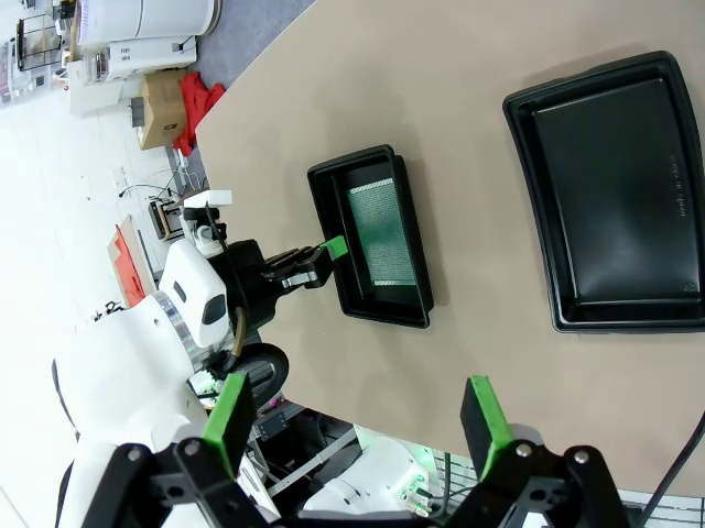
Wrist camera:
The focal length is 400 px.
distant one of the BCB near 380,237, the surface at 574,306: the BCB near 380,237
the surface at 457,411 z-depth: 44.7cm
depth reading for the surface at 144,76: 220.5cm
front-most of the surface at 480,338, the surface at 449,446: the surface at 480,338
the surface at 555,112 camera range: 25.8cm
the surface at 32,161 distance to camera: 225.9cm
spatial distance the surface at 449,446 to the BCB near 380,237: 28.9cm
